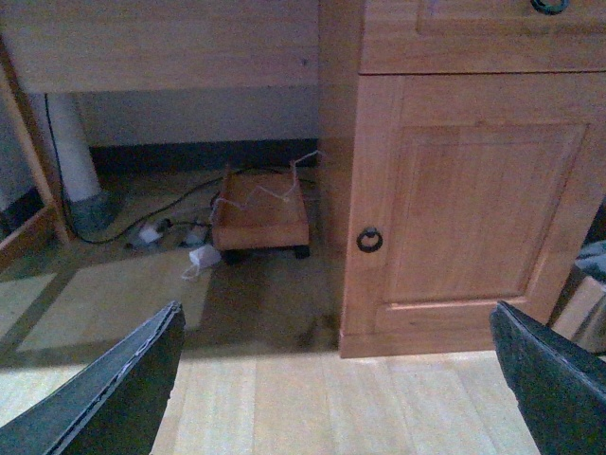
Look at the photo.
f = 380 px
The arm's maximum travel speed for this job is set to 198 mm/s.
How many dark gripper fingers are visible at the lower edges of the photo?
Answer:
Two.
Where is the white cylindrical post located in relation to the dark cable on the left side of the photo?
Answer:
The white cylindrical post is next to the dark cable.
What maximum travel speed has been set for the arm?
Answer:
198 mm/s.
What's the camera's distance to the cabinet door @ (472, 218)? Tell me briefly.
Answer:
Its depth is about 59.9 centimeters.
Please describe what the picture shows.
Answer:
The picture shows a wooden desk with a panelled cabinet door, a low wooden stand and cables on the floor beneath it, and two dark gripper fingers in the foreground.
